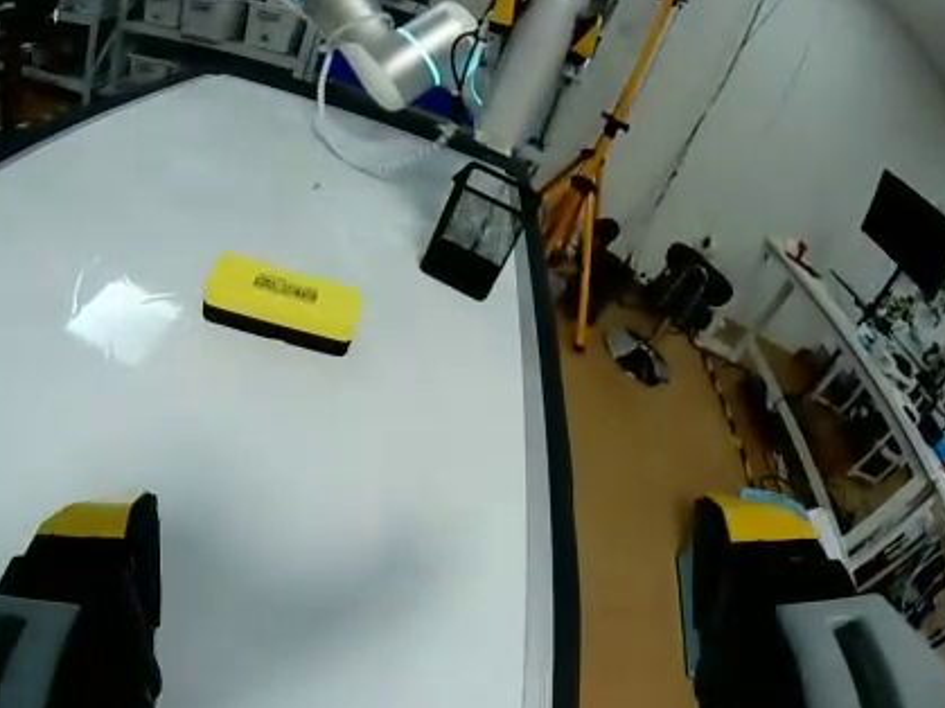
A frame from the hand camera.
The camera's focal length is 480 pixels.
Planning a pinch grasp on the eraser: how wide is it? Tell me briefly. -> Probably around 4.6 cm.
